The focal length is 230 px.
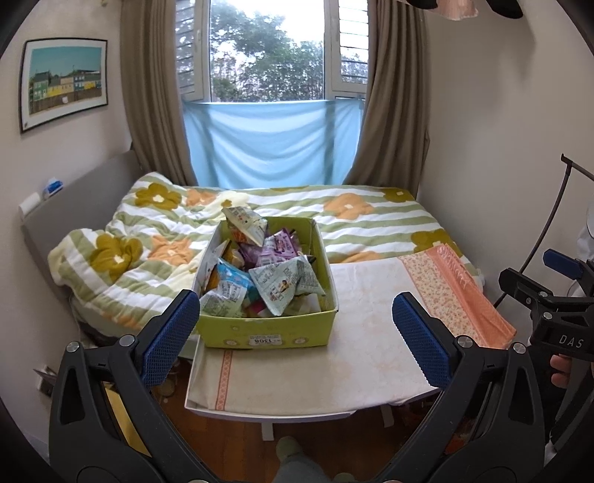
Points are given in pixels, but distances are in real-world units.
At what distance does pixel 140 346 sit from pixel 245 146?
65.01 inches

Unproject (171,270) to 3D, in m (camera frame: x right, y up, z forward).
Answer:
(-0.544, -0.177, 0.884)

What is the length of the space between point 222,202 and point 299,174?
62.5 centimetres

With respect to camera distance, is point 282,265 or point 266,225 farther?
point 266,225

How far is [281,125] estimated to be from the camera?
1.515 meters

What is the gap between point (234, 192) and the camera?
1.460 m

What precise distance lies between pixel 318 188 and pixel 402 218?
1.977 ft

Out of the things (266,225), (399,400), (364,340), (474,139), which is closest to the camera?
(399,400)

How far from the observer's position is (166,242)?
1.024 metres

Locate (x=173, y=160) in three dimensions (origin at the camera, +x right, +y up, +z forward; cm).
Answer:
(-86.2, 49.1, 139.7)

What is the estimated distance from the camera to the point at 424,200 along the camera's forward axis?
152.0 cm

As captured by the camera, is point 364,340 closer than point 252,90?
Yes

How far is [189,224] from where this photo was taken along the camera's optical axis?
1174 mm

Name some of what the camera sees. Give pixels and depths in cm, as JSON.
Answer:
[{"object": "small cloth-covered table", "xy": [371, 334], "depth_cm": 44.3}, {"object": "snack box", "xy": [267, 327], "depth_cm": 36.3}, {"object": "flowered quilt", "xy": [352, 208], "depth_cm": 133.2}]

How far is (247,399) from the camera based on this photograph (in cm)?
32.0

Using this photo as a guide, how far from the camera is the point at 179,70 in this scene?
129.7 centimetres

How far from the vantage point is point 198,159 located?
1.544 meters

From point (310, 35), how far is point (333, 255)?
65.15 inches
